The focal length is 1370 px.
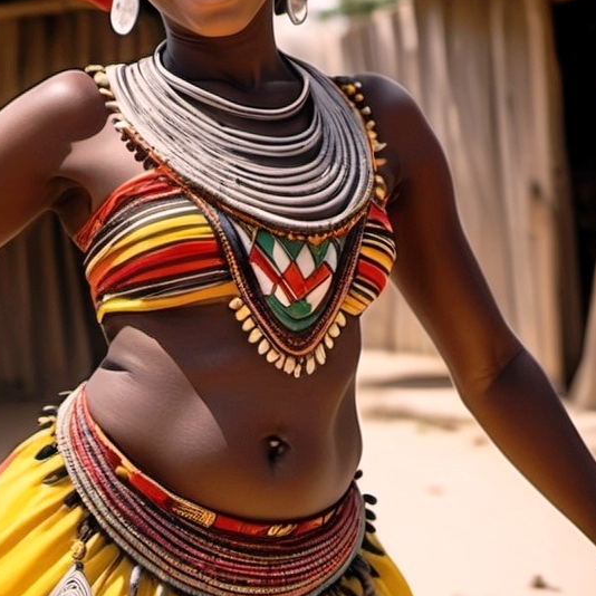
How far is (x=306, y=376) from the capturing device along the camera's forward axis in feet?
6.22

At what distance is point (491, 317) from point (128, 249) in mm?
639

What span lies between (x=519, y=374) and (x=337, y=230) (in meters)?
0.45

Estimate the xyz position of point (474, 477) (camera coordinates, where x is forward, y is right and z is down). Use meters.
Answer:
(6.74, 0.86, 0.87)

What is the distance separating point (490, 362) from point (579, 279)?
688 centimetres

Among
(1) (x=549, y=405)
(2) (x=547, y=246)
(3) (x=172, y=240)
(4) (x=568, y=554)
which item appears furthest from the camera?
(2) (x=547, y=246)

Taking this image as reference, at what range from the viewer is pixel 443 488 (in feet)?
21.5

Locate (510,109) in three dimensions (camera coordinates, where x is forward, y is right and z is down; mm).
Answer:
(8610, 1338, -1184)

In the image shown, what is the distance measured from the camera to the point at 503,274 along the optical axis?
8847 millimetres

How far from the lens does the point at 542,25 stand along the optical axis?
26.8 feet

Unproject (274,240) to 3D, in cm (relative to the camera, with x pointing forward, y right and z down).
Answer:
(186, -3, -8)

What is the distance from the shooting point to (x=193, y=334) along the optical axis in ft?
6.04

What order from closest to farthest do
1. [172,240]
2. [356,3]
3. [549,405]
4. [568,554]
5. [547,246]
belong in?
[172,240], [549,405], [568,554], [547,246], [356,3]

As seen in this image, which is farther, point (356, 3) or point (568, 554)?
point (356, 3)

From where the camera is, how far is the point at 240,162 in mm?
1901

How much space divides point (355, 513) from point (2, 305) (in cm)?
700

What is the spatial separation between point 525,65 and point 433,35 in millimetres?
1010

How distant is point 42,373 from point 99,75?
23.2ft

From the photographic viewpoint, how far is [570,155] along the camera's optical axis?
9038mm

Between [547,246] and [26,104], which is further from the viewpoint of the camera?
[547,246]

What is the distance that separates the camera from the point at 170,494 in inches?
72.1

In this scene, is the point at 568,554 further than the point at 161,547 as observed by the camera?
Yes

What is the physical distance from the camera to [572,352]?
8.67 meters
